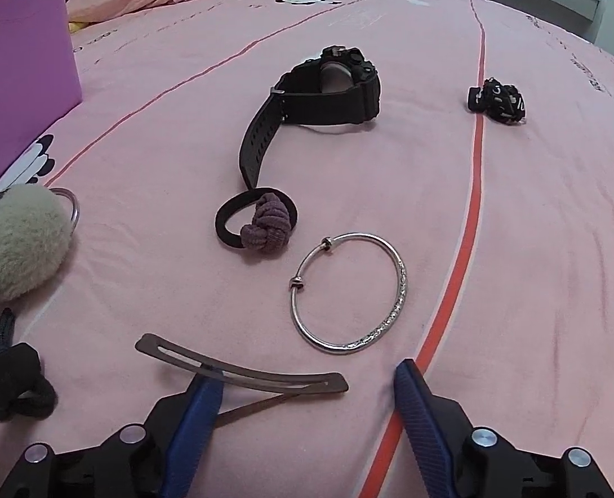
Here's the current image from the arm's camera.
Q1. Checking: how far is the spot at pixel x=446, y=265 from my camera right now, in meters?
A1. Estimated at 0.141 m.

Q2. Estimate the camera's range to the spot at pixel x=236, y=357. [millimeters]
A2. Approximately 116 mm.

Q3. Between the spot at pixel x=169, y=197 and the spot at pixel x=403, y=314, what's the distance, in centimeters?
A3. I'd say 12.8 cm.

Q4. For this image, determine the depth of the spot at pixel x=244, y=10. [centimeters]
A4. It's roughly 50.6 cm from the lens.

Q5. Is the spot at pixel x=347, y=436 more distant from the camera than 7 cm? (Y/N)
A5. Y.

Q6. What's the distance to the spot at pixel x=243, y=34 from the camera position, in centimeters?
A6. 38.5 cm.

